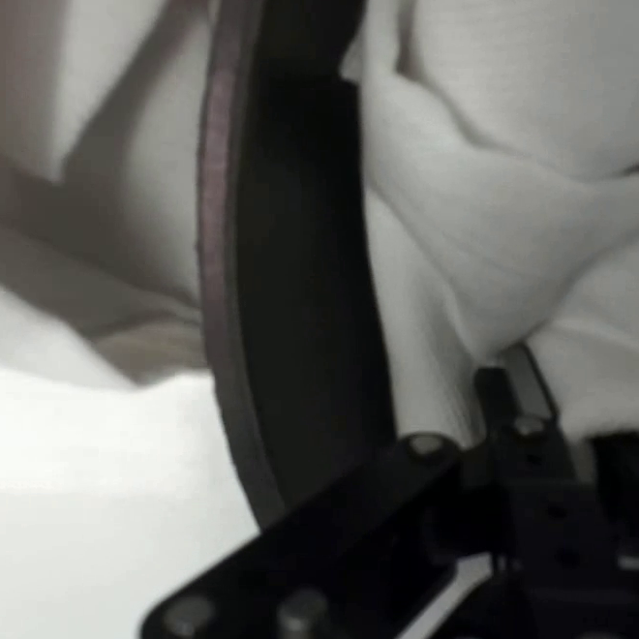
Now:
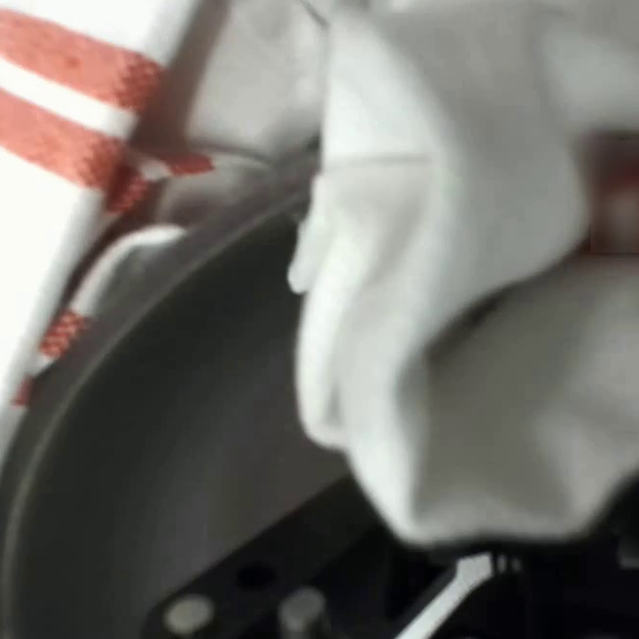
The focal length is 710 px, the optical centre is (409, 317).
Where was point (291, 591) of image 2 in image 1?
on the gripper
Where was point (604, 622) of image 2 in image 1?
on the gripper
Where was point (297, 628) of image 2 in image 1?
on the gripper
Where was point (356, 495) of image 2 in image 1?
on the gripper
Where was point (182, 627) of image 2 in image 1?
on the gripper
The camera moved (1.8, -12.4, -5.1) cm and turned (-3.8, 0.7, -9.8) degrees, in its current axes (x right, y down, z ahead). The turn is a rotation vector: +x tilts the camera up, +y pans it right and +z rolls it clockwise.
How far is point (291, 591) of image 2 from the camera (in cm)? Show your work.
Match in image 1: it moves with the camera, so can't triangulate
Estimated depth ≈ 8.7 cm
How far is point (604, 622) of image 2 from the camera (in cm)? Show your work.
Match in image 1: it moves with the camera, so can't triangulate
Estimated depth ≈ 7.5 cm
